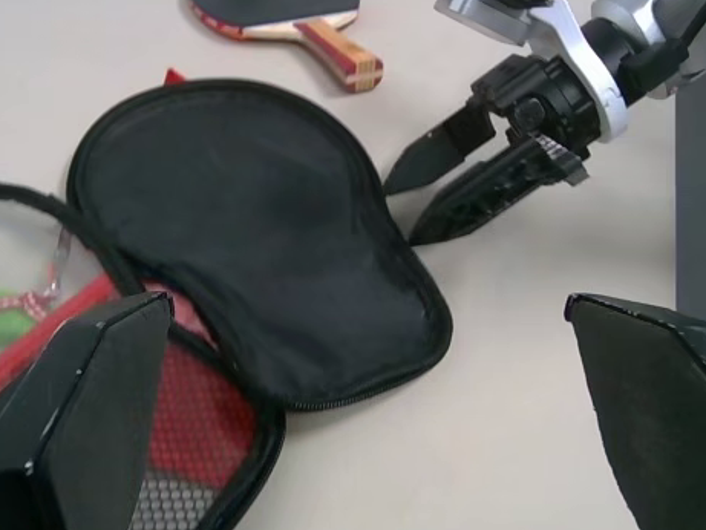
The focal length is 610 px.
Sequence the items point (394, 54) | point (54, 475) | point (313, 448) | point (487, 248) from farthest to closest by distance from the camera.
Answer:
point (394, 54) → point (487, 248) → point (313, 448) → point (54, 475)

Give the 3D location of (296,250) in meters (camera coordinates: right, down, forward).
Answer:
(-0.029, -0.008, 0.315)

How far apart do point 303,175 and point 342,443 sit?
6.64 inches

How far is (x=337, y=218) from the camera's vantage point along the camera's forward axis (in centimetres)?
33.4

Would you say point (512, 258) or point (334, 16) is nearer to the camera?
point (512, 258)

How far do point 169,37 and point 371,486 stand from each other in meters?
0.395

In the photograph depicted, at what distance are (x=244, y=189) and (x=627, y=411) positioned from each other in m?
0.287

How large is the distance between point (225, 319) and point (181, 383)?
36 millimetres

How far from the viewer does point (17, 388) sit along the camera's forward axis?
6.6 cm

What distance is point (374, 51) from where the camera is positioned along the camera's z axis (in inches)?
19.00

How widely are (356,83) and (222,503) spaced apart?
1.003ft

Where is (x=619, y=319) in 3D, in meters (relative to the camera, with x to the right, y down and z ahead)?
(0.039, 0.008, 0.091)

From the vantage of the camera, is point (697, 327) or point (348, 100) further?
point (348, 100)

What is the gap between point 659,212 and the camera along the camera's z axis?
0.357 metres

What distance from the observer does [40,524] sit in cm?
6.0

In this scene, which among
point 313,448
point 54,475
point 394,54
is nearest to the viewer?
point 54,475

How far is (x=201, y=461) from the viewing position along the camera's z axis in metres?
0.238

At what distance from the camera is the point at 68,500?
2.43 inches

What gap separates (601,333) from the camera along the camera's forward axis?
0.097 meters

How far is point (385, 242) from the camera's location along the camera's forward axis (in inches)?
12.79

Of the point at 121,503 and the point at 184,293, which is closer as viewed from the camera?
the point at 121,503

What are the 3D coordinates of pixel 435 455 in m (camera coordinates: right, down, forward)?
(0.034, 0.078, 0.251)
